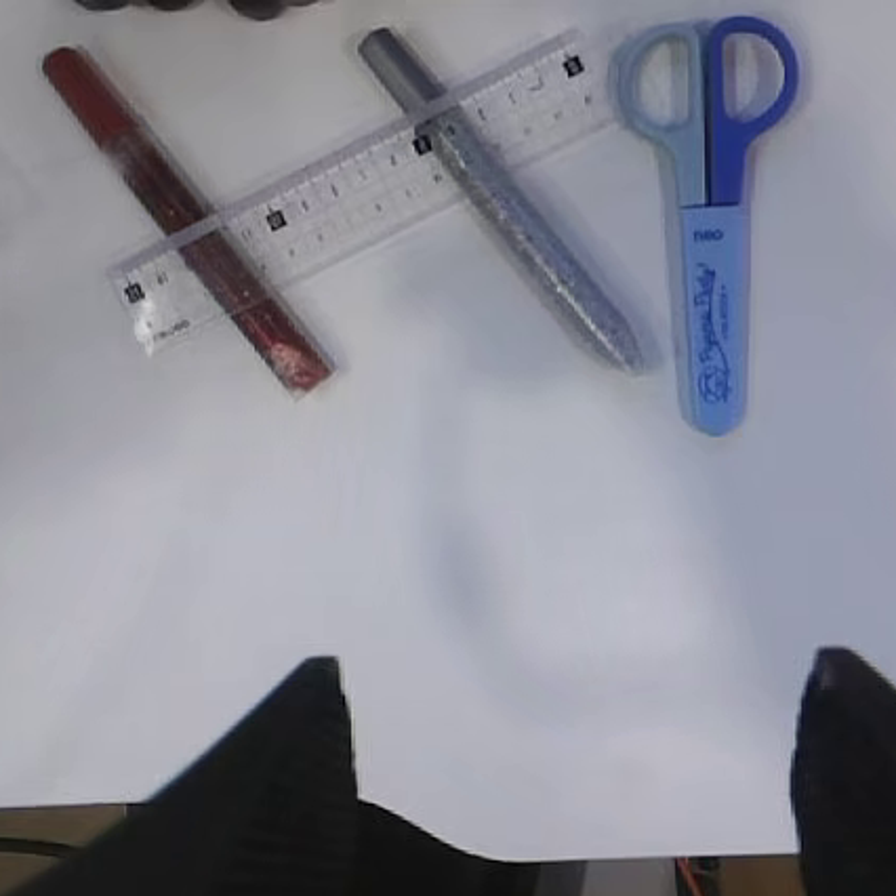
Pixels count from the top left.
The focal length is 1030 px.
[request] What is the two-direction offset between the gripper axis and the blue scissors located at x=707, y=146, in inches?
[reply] Right: 1.8 inches and up: 1.3 inches
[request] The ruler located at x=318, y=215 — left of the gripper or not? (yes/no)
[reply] Yes
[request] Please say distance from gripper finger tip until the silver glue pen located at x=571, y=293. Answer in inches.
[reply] 8.1 inches
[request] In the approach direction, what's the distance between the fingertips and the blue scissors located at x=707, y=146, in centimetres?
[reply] 22.1 centimetres
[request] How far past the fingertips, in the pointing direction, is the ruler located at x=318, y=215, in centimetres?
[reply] 21.8 centimetres
